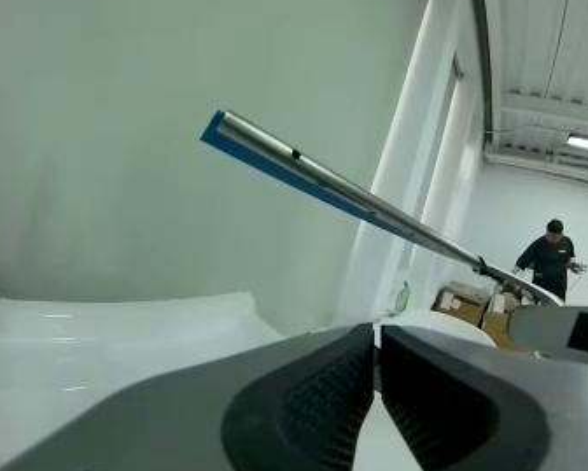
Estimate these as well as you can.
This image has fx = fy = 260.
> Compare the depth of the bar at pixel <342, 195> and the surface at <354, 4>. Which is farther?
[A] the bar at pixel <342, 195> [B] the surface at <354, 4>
[B]
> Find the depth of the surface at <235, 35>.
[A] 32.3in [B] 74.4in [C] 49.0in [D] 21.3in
[D]
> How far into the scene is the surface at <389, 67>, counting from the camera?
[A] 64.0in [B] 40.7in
[B]
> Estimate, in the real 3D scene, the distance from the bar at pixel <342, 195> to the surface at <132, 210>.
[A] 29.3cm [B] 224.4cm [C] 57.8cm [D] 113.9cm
[C]
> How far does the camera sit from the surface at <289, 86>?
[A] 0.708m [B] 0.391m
[A]
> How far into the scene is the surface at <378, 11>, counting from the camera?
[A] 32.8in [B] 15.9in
[A]
